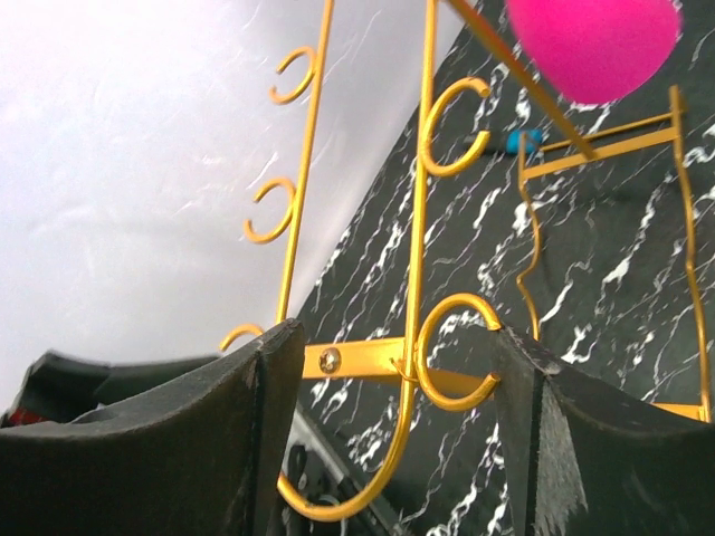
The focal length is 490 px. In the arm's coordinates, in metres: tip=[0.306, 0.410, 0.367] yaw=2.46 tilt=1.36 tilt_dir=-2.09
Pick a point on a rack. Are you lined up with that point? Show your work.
Rack: at (358, 362)
Where the gripper would land if lowered vertically: (664, 429)
Error right in the picture: about -0.031 m
Error up in the picture: about -0.001 m
Picture right, in the arm's axes = (cos(yaw), sin(yaw)) = (cos(2.46), sin(2.46)) = (-0.777, 0.630)
Picture up, in the arm's axes = (-sin(yaw), cos(yaw)) = (-0.630, -0.777)
Move = error right * picture right + error up * picture up = -0.031 * (-0.777, 0.630) + (-0.001) * (-0.630, -0.777) = (0.025, -0.019) m
New position = tip + move = (0.306, 0.410) + (0.025, -0.019) = (0.331, 0.391) m
Length of the move = sqrt(0.025^2 + (-0.019)^2) = 0.031 m
Lined up (within 0.02 m)? 0.031 >= 0.02, so no
